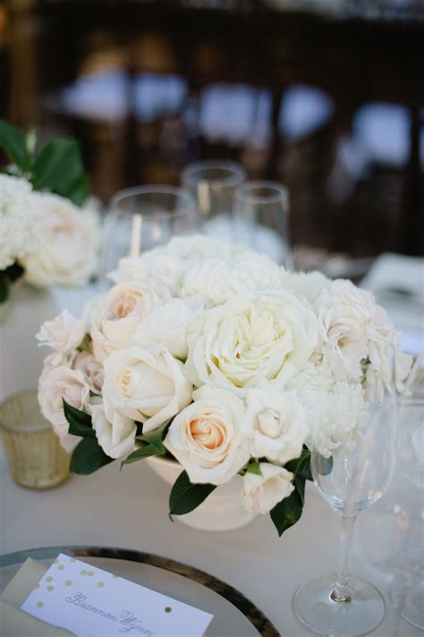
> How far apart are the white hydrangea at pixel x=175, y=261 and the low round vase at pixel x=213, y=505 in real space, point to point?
approximately 202 millimeters
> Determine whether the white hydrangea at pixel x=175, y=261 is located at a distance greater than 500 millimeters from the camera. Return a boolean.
true
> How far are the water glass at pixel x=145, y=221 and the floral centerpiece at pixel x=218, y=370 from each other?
approximately 319 millimeters
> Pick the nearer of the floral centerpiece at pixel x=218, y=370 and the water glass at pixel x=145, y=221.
the floral centerpiece
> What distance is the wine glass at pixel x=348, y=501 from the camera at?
approximately 896 millimeters
